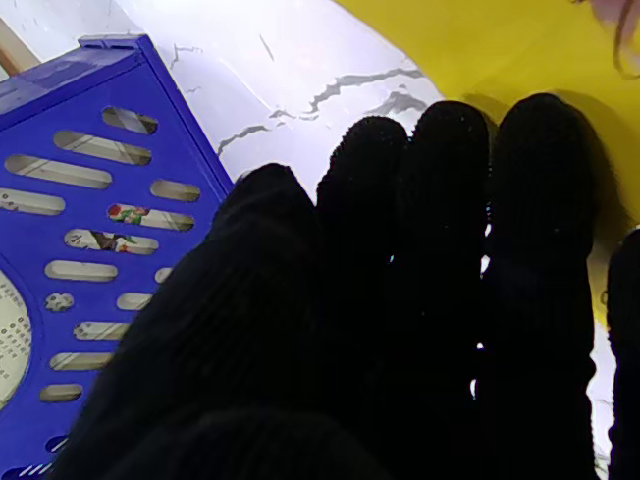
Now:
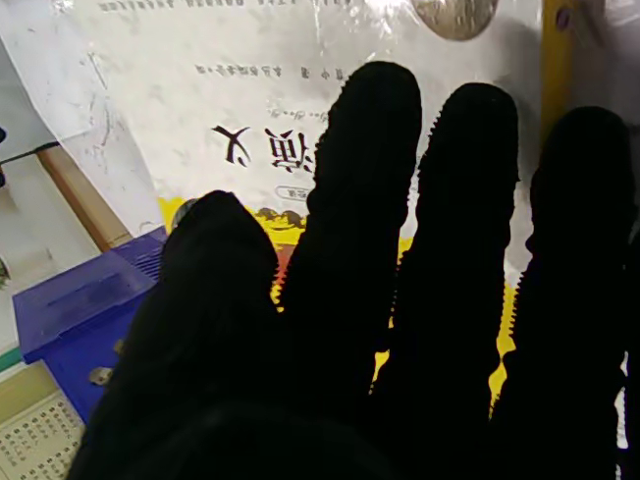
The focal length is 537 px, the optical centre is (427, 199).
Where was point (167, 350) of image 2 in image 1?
on the gripper
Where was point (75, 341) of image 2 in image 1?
out of view
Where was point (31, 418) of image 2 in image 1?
out of view
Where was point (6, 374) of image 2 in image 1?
out of view
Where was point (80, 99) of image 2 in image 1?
out of view
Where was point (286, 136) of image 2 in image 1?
out of view
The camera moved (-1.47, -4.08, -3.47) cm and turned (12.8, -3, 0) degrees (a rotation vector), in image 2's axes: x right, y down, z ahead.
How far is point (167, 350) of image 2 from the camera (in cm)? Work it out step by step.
Match in image 1: it moves with the camera, so can't triangulate
Estimated depth ≈ 6.2 cm
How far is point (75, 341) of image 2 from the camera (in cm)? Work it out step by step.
Match in image 1: out of view, so can't triangulate
Estimated depth ≈ 28.5 cm
